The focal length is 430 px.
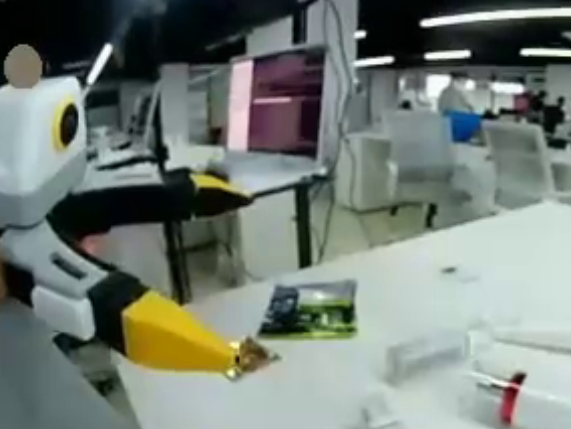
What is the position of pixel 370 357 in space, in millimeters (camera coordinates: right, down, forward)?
(84, 145, 408)

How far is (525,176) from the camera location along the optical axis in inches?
71.83

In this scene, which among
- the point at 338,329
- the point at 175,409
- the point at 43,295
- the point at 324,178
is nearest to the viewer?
the point at 43,295

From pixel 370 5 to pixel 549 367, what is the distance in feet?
18.452

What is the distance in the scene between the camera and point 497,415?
292 mm

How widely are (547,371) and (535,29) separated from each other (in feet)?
18.522

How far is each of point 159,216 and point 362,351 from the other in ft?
0.858

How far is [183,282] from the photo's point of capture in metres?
1.747

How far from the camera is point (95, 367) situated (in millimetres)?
1587

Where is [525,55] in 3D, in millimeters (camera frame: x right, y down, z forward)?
(3000, -2201, 4673)

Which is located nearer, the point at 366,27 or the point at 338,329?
the point at 338,329

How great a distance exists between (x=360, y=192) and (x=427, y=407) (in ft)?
11.348

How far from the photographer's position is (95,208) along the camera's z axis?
9.74 inches

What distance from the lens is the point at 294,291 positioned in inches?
23.00

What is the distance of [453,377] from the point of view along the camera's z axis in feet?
1.167

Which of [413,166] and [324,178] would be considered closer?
[324,178]

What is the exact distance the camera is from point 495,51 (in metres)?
4.833

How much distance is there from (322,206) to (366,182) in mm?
659

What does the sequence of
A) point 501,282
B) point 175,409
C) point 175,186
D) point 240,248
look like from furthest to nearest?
point 240,248 → point 501,282 → point 175,409 → point 175,186

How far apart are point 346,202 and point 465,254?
11.004ft

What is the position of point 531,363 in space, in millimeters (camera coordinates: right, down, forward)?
(241, 149, 353)

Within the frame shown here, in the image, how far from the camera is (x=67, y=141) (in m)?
0.195

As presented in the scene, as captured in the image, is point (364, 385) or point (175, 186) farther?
point (364, 385)
